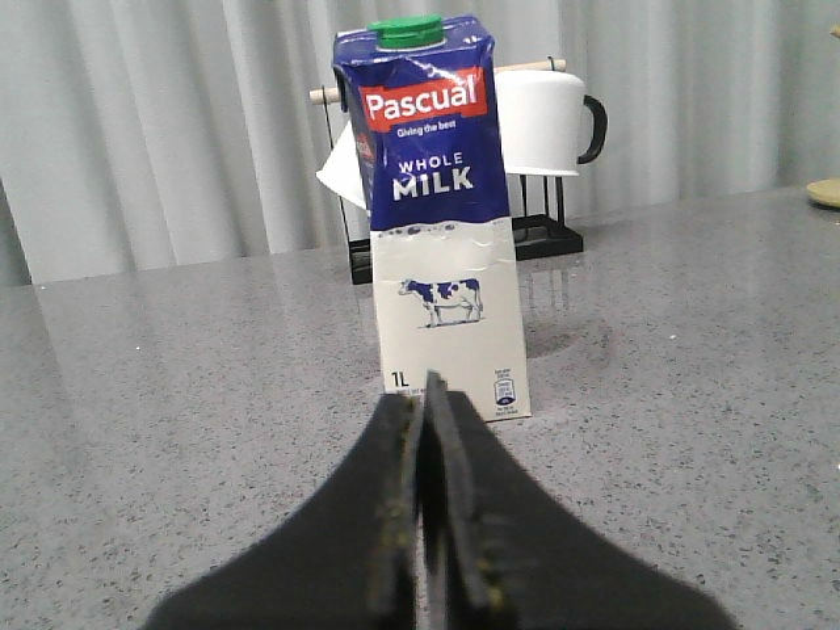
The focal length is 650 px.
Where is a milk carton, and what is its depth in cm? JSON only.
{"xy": [415, 75], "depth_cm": 28.4}
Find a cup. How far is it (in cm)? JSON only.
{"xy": [541, 101], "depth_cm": 55.5}
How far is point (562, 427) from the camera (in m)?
0.330
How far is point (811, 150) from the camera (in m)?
0.795
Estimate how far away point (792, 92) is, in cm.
77.2
